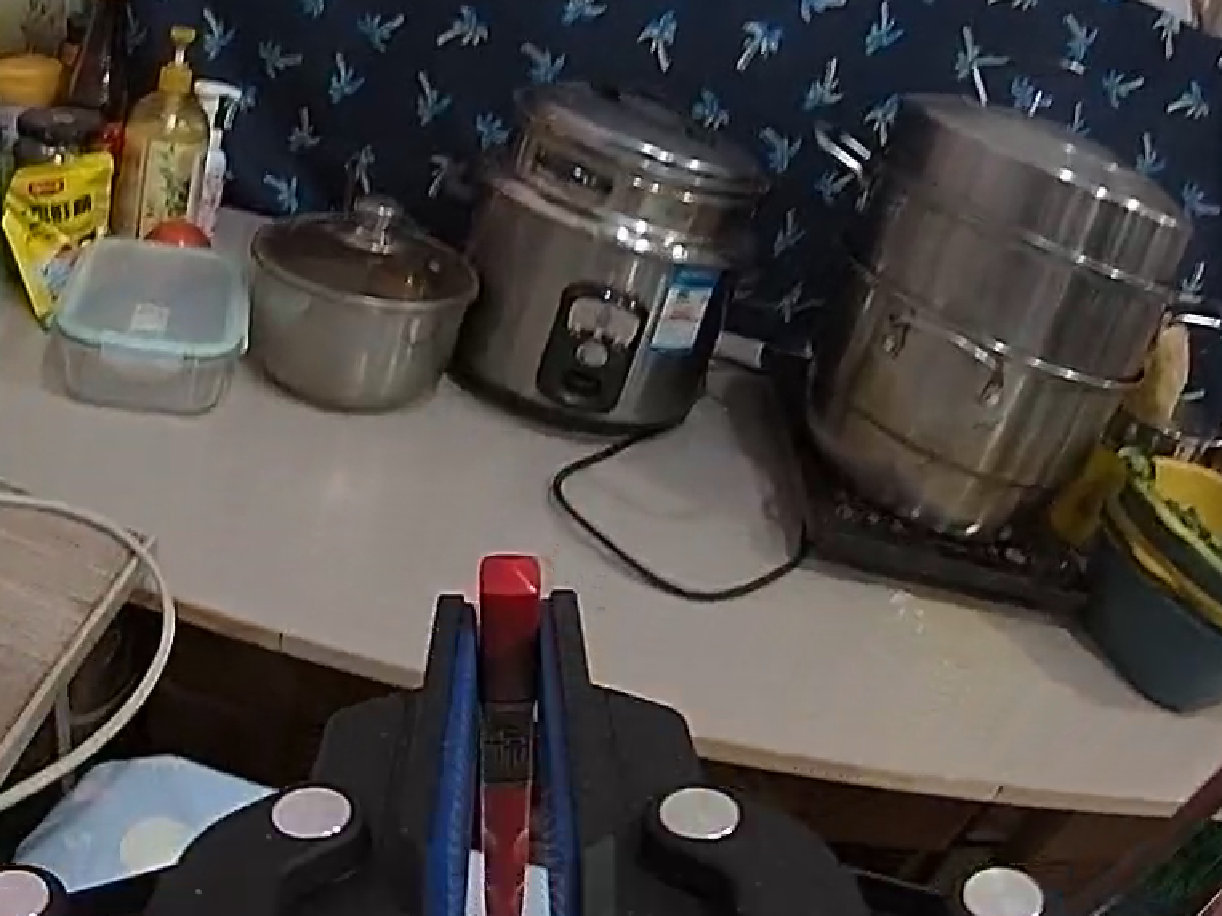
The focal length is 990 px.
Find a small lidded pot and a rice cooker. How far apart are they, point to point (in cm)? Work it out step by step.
Small lidded pot: at (364, 313), depth: about 74.3 cm
Rice cooker: at (609, 281), depth: about 76.8 cm
Difference in the image plane: about 19.0 cm
Depth difference = 76.8 - 74.3 = 2.5 cm
Total distance = sqrt(difference in the image plane^2 + depth difference^2) = sqrt(19.0^2 + 2.5^2) = 19.2 cm
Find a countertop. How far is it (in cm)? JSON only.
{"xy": [345, 513], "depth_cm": 65.9}
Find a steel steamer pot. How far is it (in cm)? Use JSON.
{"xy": [1001, 321], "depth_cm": 65.6}
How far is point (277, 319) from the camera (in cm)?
76.2
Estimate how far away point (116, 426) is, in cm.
67.6
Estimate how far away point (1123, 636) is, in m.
0.69
